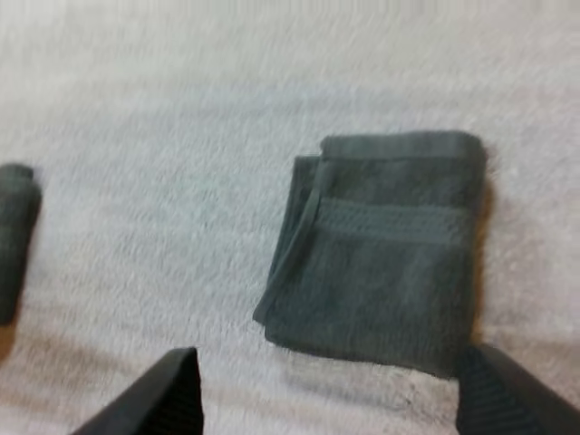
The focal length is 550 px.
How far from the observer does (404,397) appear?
14.00 inches

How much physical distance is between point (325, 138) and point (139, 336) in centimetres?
22.2

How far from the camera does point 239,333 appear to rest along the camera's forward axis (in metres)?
0.42

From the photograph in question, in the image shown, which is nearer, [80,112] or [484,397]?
[484,397]

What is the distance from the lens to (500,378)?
96mm

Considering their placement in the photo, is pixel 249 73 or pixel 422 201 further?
pixel 249 73

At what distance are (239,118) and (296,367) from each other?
215 mm

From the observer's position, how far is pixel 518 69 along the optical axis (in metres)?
0.38

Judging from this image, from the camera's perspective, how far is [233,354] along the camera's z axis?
0.41 meters

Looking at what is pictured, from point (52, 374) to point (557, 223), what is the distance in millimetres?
418

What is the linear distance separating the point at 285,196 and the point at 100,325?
0.20 m

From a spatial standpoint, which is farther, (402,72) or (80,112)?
(80,112)

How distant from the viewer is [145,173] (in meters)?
0.50

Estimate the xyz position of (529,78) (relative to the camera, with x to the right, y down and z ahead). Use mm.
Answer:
(158, -100, 378)

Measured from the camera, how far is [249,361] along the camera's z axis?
40.8 cm

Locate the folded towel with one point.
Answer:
(385, 249)

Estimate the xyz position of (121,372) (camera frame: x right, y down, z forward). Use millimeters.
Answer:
(-142, 119, 452)

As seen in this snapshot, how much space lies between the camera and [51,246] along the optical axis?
0.52 m
